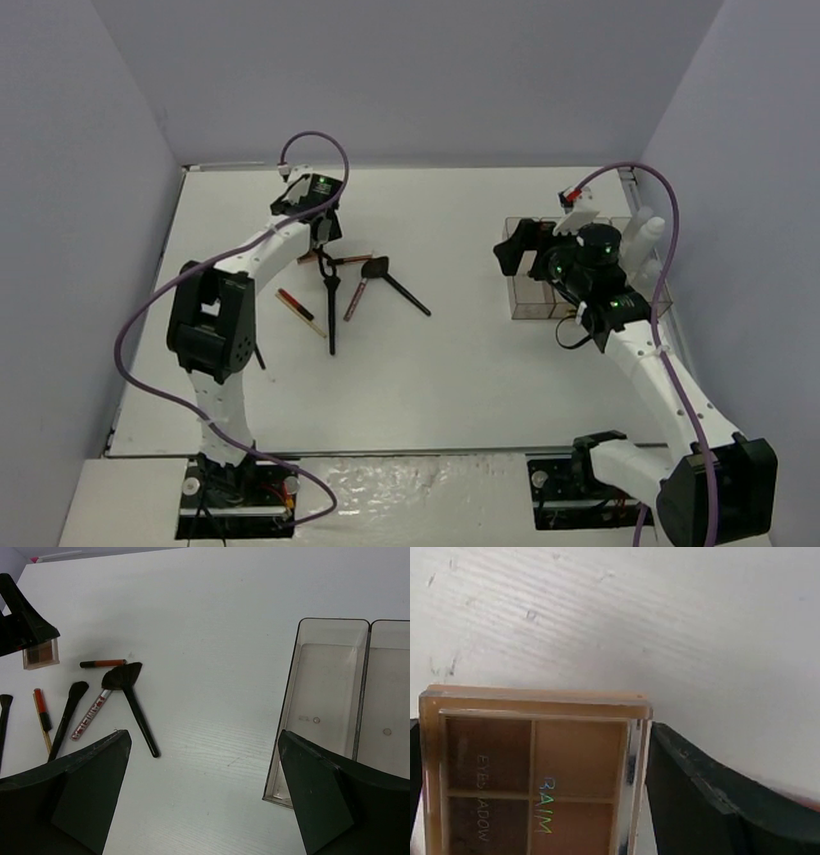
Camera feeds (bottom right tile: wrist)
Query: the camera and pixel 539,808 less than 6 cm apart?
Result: no
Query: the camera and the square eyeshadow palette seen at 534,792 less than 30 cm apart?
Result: yes
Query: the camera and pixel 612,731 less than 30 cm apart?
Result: yes
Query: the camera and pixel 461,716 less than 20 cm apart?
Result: yes
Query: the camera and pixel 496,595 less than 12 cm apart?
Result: no
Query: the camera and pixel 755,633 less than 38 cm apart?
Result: yes
